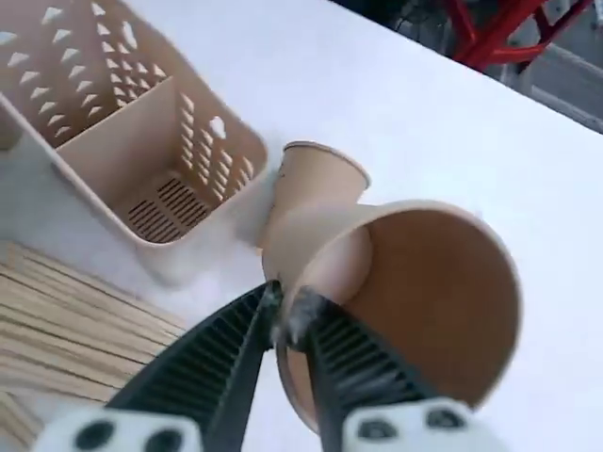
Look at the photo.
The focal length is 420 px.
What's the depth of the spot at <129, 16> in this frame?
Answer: 24.1cm
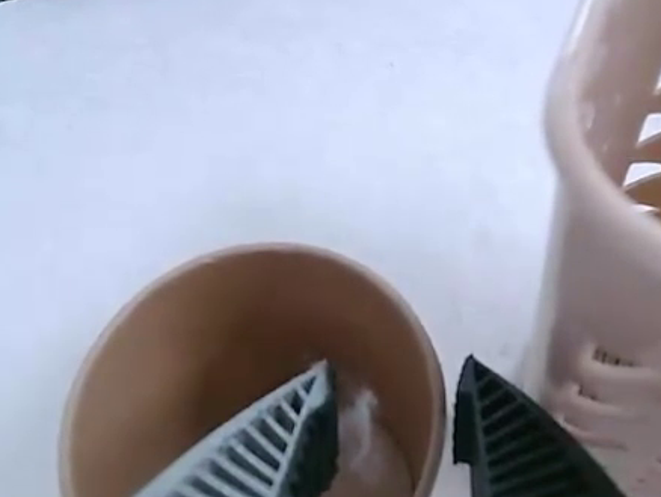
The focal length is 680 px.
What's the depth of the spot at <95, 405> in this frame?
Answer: 14.9cm
